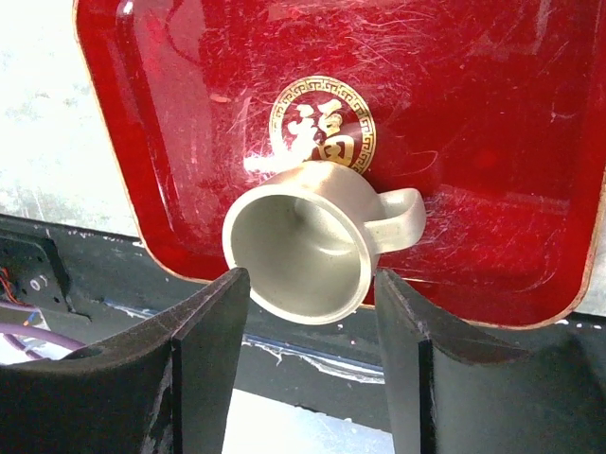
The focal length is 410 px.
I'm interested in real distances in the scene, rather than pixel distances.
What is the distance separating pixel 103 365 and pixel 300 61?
16.2cm

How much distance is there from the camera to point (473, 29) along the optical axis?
6.10 inches

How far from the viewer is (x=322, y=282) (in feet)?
0.649

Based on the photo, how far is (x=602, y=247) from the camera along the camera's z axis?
17.0cm

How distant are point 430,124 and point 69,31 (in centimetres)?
20.9

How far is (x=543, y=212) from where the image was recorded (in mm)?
173

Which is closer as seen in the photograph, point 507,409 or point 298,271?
point 507,409

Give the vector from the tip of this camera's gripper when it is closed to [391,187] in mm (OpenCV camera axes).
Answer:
(40, -37, 48)

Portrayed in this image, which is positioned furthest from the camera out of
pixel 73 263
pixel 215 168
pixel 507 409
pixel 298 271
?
pixel 73 263

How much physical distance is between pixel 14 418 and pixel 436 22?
0.572 feet

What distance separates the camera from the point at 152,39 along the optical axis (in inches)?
8.50

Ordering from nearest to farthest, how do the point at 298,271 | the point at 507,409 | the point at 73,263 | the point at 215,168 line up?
1. the point at 507,409
2. the point at 298,271
3. the point at 215,168
4. the point at 73,263

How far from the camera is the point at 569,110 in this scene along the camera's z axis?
15.3 cm

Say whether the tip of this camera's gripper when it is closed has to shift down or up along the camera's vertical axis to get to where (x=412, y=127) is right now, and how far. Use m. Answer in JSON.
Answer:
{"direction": "up", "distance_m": 0.063}

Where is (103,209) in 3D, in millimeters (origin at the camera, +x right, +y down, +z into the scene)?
(-140, -12, 297)

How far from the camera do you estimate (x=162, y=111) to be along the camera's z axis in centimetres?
23.4

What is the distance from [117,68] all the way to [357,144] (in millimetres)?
138

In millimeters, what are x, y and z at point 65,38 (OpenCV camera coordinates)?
(-136, -109, 243)

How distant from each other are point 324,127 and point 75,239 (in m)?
0.232

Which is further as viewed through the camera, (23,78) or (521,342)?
(23,78)

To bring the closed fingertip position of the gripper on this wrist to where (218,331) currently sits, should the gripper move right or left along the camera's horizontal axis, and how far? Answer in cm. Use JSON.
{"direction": "left", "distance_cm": 2.5}

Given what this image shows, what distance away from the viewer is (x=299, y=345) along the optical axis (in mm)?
271

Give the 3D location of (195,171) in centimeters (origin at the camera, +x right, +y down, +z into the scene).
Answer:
(-6.2, -3.2, 24.3)

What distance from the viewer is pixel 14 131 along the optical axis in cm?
29.9

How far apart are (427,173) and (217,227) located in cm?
13.2

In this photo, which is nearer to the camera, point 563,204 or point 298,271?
point 563,204

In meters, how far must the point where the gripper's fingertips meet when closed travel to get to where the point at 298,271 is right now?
0.053
